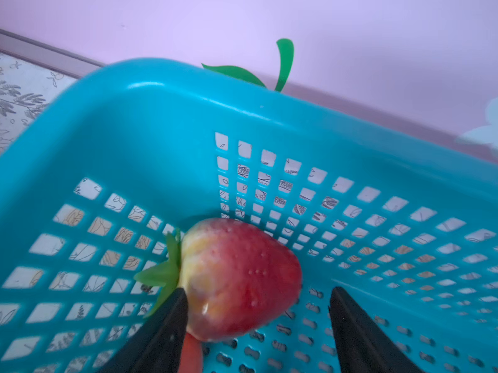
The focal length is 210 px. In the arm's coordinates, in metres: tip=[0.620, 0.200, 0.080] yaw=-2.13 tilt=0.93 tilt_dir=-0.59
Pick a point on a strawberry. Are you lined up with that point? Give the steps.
Strawberry: pixel (236, 272)
Going straight down, the gripper lands at: (256, 300)
Offset right in the picture ≈ -0.011 m
Offset up in the picture ≈ 0.011 m
Picture right, in the arm's axes = (cos(yaw), sin(yaw)) = (cos(-2.13), sin(-2.13)) = (-0.531, -0.848)
Picture up, in the arm's axes = (-sin(yaw), cos(yaw)) = (0.848, -0.531)
Move = offset right * picture right + offset up * picture up = -0.011 * (-0.531, -0.848) + 0.011 * (0.848, -0.531) = (0.015, 0.003) m
Goal = tip + move = (0.620, 0.200) + (0.015, 0.003) = (0.635, 0.203) m
Length of the move = sqrt(0.015^2 + 0.003^2) = 0.015 m
Lined up (within 0.02 m)? 0.015 < 0.02, so yes
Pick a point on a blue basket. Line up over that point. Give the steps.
Blue basket: pixel (404, 222)
Going straight down, the gripper lands at: (256, 300)
Offset right in the picture ≈ 0.061 m
Offset up in the picture ≈ 0.027 m
Picture right, in the arm's axes = (cos(yaw), sin(yaw)) = (cos(-2.13), sin(-2.13)) = (-0.531, -0.848)
Picture up, in the arm's axes = (-sin(yaw), cos(yaw)) = (0.848, -0.531)
Move = offset right * picture right + offset up * picture up = 0.061 * (-0.531, -0.848) + 0.027 * (0.848, -0.531) = (-0.009, -0.066) m
Goal = tip + move = (0.620, 0.200) + (-0.009, -0.066) = (0.611, 0.134) m
Length of the move = sqrt((-0.009)^2 + (-0.066)^2) = 0.067 m
Lined up before the move (within 0.02 m)? 0.067 >= 0.02, so no
